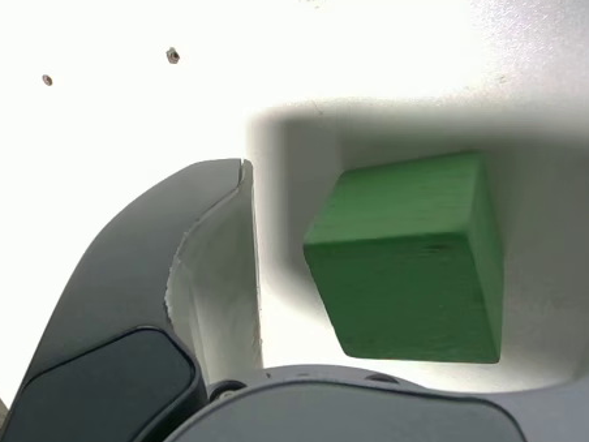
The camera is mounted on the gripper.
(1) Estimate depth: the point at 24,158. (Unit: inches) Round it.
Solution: Approx. 8 in.
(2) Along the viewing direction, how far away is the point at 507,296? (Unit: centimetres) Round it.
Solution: Approx. 16 cm.
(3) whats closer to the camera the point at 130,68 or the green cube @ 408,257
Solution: The green cube @ 408,257.
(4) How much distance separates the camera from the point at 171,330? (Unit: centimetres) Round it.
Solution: Approx. 7 cm.
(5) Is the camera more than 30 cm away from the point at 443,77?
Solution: No.
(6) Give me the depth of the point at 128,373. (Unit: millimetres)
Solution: Approx. 66 mm.
